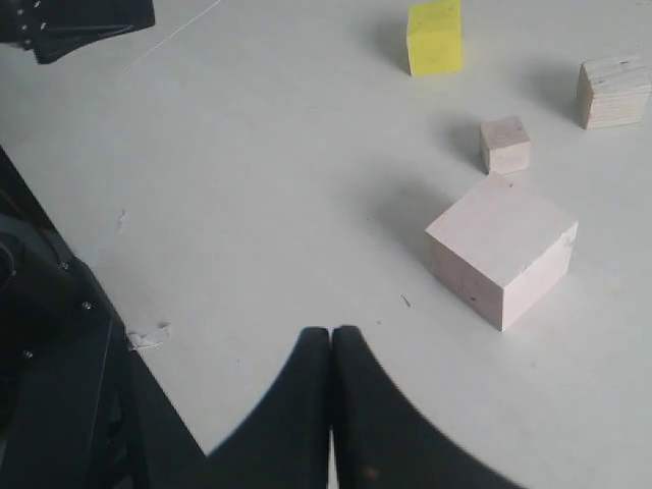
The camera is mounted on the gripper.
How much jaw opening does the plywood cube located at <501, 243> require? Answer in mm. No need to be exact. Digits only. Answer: 106
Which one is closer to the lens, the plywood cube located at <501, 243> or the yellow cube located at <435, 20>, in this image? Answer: plywood cube
